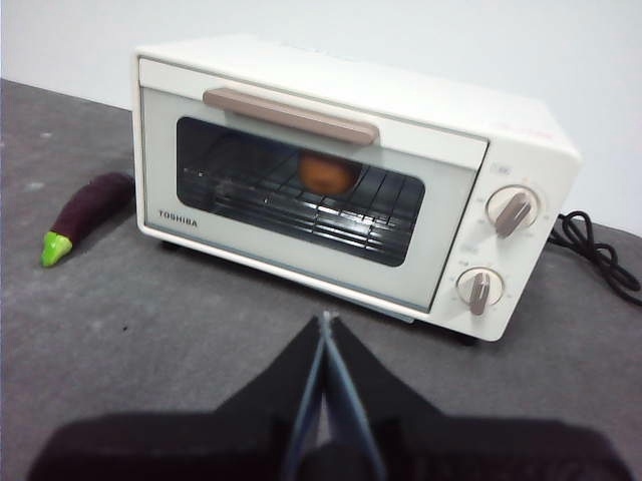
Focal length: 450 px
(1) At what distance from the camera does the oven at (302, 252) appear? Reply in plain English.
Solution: It's about 0.417 m away.
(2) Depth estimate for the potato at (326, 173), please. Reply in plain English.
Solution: That's 0.377 m.
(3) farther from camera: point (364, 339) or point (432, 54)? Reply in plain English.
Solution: Point (432, 54) is deeper.
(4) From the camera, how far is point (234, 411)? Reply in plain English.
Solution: The camera is 0.079 m from point (234, 411).
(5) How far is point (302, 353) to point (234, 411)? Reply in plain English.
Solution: About 0.027 m, straight-line.
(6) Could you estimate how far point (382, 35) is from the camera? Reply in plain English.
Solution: 0.701 m or so.
